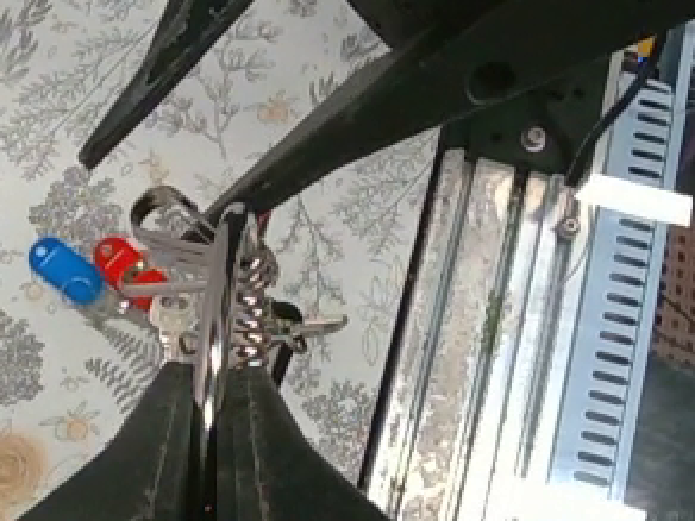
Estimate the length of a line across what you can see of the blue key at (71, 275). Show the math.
Real size ≈ 4.7 cm
Edges: (34, 245), (97, 296)
Size in the image = √((97 − 34)² + (296 − 245)²) = 81 px
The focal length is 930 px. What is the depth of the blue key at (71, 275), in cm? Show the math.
Depth = focal length × real size ÷ size in the image = 930 × 4.7 ÷ 81 = 54.0 cm
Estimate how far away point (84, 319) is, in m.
0.515
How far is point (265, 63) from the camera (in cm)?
55.5
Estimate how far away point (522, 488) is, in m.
0.483
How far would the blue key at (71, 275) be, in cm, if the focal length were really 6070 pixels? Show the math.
Depth = focal length × real size ÷ size in the image = 6070 × 4.7 ÷ 81 = 352.2 cm
